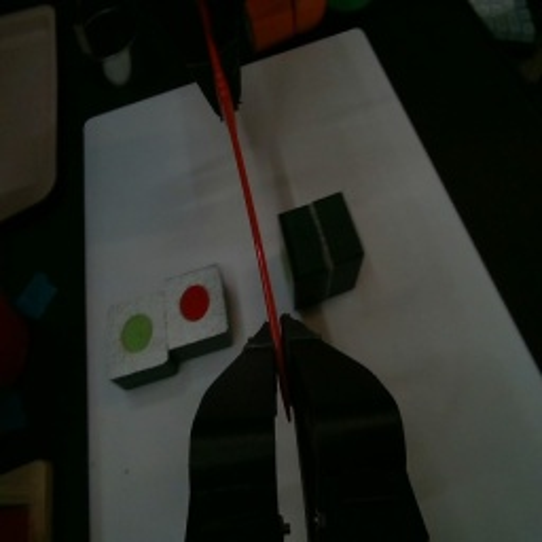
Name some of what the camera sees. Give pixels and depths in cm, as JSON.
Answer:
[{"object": "dark green sushi block", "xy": [322, 240], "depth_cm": 19.6}, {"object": "white cutting board", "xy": [424, 191], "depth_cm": 24.4}]

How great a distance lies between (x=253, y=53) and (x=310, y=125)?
0.10 metres

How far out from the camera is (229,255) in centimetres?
23.7

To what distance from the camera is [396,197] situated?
0.24m

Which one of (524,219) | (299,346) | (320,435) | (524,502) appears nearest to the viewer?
(320,435)

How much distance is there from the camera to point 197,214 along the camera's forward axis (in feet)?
0.83

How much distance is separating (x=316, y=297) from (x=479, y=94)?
0.688 feet

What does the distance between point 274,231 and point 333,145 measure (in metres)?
0.08

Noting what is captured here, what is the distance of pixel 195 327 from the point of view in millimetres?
199

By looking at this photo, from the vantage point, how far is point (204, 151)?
27.9 centimetres

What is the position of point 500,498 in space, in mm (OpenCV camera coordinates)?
(118, 88, 167)

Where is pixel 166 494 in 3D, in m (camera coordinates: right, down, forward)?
(-0.060, 0.093, 0.181)

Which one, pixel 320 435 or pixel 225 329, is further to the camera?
pixel 225 329

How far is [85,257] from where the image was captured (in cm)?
25.0

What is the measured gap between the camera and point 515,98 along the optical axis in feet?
0.90

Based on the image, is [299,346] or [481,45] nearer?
[299,346]

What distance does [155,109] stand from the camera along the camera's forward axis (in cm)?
30.5

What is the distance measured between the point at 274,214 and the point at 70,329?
0.16 m
